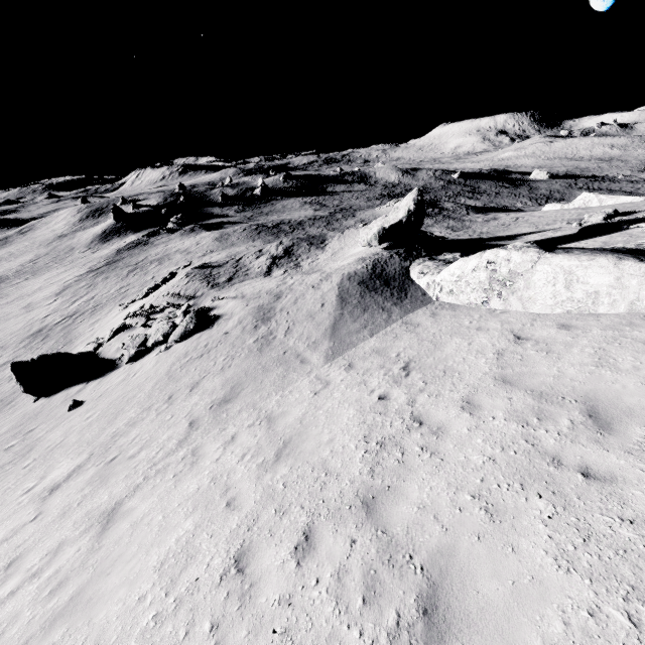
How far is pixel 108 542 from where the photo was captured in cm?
658

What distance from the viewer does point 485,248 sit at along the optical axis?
19859 mm

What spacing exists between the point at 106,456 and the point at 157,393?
3072 millimetres

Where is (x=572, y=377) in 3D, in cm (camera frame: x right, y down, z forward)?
(503, 110, 648)

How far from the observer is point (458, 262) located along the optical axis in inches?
486

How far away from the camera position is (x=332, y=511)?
5.39 m

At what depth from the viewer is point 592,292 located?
8.90 m

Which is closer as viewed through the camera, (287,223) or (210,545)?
(210,545)

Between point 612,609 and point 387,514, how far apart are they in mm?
2593

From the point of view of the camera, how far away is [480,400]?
22.2 feet

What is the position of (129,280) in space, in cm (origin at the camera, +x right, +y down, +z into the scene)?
(-2224, -482, 3716)

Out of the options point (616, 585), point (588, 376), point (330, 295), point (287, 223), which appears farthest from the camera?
point (287, 223)

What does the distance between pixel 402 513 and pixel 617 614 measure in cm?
243

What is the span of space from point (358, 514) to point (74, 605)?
506cm

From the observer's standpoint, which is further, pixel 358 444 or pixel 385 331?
pixel 385 331

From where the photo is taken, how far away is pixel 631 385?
5.74m

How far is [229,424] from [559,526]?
7.97 meters

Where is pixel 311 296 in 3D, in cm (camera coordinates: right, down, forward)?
(-50, -121, 1515)

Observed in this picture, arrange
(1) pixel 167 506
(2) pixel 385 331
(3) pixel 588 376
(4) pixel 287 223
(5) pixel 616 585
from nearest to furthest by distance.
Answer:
1. (5) pixel 616 585
2. (3) pixel 588 376
3. (1) pixel 167 506
4. (2) pixel 385 331
5. (4) pixel 287 223

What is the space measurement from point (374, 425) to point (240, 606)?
392cm

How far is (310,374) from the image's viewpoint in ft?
35.9

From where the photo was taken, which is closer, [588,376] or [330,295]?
[588,376]

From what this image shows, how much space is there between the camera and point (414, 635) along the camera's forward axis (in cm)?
348
